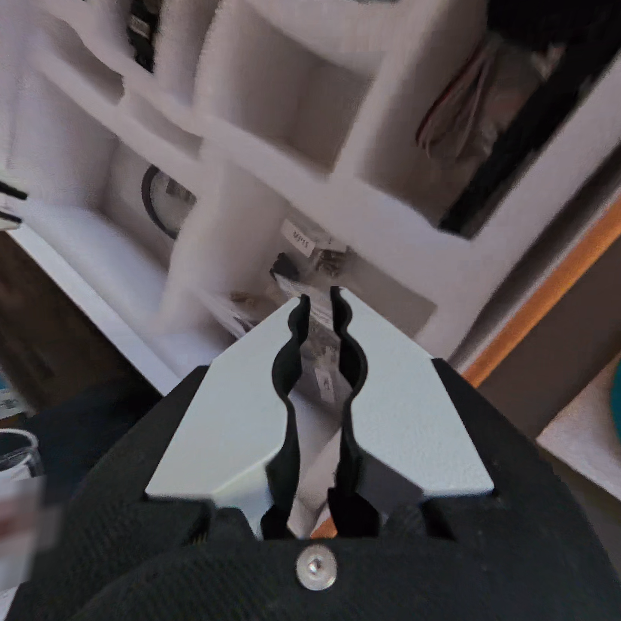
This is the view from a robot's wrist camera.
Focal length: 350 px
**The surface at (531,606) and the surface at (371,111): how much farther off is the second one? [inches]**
about 3.4 inches

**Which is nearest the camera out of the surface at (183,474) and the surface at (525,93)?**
the surface at (183,474)

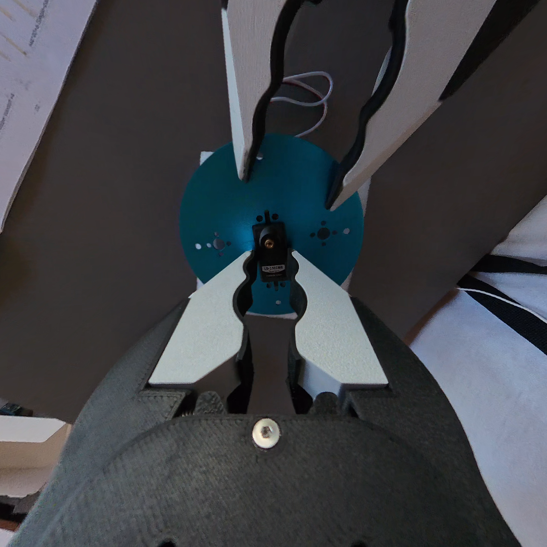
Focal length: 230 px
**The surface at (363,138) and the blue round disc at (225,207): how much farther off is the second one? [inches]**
about 1.8 inches

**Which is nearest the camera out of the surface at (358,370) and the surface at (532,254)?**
the surface at (358,370)

